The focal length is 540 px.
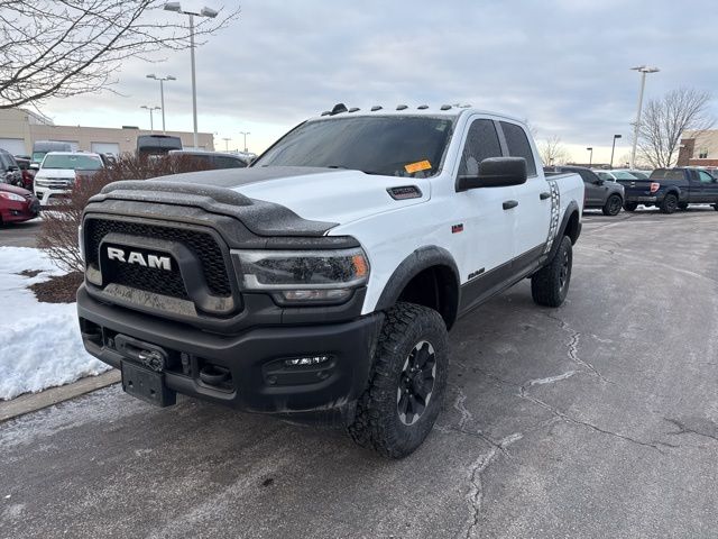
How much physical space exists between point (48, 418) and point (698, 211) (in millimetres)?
25710

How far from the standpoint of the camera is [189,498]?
2.68m

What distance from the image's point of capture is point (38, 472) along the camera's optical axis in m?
2.89

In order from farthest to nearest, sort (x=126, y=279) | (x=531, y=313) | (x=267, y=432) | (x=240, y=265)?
(x=531, y=313)
(x=267, y=432)
(x=126, y=279)
(x=240, y=265)

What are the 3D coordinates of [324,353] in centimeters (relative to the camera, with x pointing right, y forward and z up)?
(-15, 236, -36)

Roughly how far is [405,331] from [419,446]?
0.77 meters

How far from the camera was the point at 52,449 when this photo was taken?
10.2ft

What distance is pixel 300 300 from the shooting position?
2320 mm

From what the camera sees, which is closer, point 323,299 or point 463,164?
point 323,299

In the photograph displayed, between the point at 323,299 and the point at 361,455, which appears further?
the point at 361,455

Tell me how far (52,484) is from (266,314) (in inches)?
62.1

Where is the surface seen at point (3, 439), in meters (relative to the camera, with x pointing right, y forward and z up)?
(-2.11, 3.21, -1.01)

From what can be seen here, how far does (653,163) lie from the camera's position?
4538 centimetres

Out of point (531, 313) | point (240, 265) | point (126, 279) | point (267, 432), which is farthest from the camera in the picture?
point (531, 313)

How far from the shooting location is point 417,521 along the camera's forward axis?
2521 millimetres

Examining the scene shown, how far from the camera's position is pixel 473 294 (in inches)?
151

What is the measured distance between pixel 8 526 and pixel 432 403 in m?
2.18

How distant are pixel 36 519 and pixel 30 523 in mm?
33

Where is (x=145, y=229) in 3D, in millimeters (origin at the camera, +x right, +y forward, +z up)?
(-1027, 2594, 191)

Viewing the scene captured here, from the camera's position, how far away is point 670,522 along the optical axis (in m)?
2.55

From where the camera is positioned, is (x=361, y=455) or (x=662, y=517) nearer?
(x=662, y=517)

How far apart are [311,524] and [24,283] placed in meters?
5.36

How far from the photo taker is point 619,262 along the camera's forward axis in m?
9.58
